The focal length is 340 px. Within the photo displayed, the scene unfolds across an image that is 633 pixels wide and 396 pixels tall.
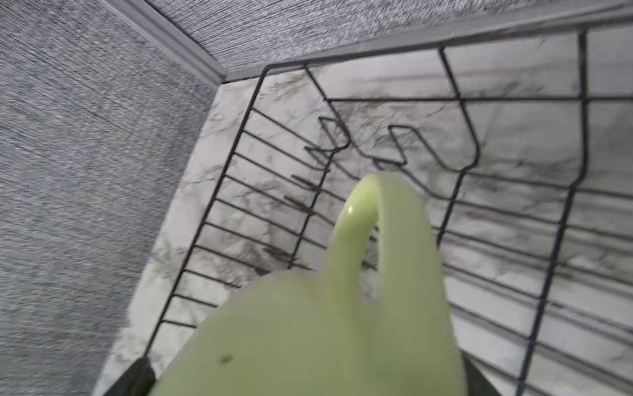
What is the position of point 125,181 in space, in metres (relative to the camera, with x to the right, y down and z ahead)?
(-0.384, -0.032, 0.652)

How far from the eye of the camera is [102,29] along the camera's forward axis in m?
0.588

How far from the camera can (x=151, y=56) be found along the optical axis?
25.87 inches

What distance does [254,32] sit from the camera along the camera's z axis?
22.94 inches

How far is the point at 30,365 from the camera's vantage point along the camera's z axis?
572 millimetres

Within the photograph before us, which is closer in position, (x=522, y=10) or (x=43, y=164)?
(x=522, y=10)

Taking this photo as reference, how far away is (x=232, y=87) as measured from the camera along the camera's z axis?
0.661 m

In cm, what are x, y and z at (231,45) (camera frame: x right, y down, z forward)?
(-16.9, -28.1, 64.5)

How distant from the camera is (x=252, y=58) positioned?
0.648m

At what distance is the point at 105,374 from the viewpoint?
0.587 meters

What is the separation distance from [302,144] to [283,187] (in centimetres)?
6.2

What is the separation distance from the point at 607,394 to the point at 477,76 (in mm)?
259

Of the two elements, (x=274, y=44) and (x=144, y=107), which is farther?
(x=144, y=107)

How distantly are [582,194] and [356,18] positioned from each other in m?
0.344

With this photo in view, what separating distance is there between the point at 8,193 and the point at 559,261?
0.734 metres

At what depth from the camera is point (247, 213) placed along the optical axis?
495 millimetres

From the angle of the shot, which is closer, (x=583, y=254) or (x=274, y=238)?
(x=583, y=254)

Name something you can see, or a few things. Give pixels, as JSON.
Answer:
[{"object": "mug", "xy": [298, 394]}]
